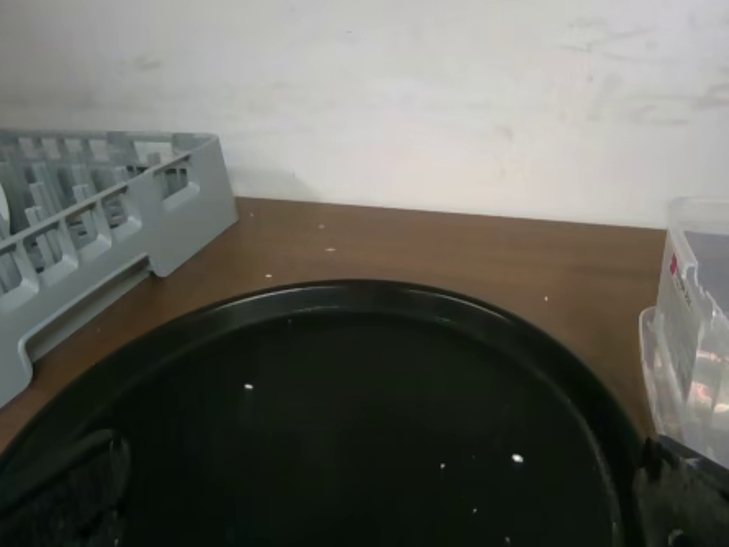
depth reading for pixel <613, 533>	26 cm
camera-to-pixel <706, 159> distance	52 cm
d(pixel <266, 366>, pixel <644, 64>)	45 cm
